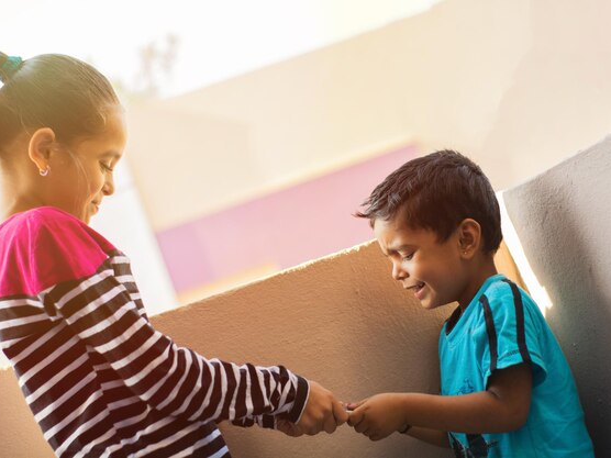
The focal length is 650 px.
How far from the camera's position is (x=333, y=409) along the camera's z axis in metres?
1.04

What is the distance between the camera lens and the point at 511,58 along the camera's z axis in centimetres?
656

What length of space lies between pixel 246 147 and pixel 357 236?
1585mm

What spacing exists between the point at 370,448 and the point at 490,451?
0.26 m

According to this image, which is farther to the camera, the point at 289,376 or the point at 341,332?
the point at 341,332

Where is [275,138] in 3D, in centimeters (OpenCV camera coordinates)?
(-34, -101, 724)

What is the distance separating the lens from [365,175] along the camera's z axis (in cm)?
713

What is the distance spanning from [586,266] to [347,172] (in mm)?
6193

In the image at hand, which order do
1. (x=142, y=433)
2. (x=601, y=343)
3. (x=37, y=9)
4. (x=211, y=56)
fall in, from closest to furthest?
(x=142, y=433)
(x=601, y=343)
(x=37, y=9)
(x=211, y=56)

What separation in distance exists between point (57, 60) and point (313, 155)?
20.5 ft

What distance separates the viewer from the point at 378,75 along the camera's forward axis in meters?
6.89

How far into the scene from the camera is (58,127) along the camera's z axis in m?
0.99

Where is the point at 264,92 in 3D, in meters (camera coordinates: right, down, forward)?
(-0.45, -1.47, 6.98)

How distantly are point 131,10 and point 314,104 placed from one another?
2.13m

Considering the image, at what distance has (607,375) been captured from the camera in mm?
1125

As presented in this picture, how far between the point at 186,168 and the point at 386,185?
5.92 metres

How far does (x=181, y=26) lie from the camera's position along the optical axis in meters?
6.50

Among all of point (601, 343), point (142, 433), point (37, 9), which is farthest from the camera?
point (37, 9)

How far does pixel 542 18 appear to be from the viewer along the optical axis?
6258 mm

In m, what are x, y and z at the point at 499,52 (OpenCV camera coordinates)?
(1.99, -1.82, 6.61)

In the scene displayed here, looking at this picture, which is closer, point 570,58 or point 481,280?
point 481,280

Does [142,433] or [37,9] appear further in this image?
[37,9]

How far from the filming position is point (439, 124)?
6.81 m
